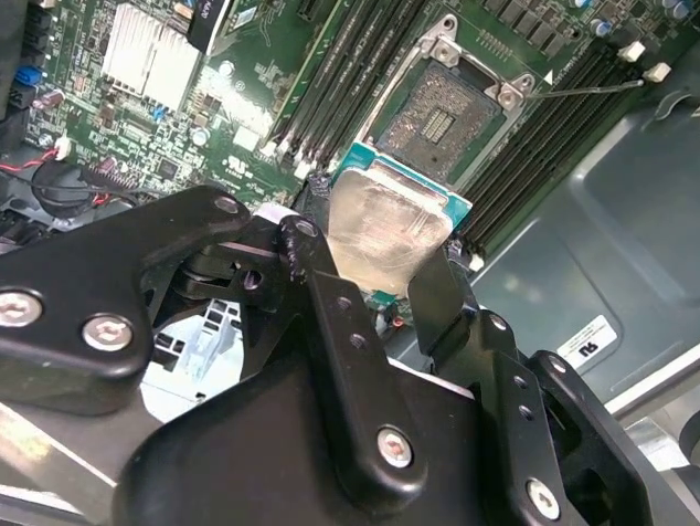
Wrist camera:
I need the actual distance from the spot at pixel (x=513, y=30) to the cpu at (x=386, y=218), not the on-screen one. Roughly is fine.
around 160 millimetres
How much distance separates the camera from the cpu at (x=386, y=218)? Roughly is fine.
around 143 millimetres
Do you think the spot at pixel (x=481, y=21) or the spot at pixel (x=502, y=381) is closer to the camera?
the spot at pixel (x=502, y=381)
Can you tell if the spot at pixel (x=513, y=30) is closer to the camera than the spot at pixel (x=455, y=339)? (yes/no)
no
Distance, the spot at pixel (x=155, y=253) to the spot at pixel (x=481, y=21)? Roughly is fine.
around 223 millimetres
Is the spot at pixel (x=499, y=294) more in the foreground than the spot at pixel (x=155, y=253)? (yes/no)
no
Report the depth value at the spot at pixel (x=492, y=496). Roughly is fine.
around 68 millimetres
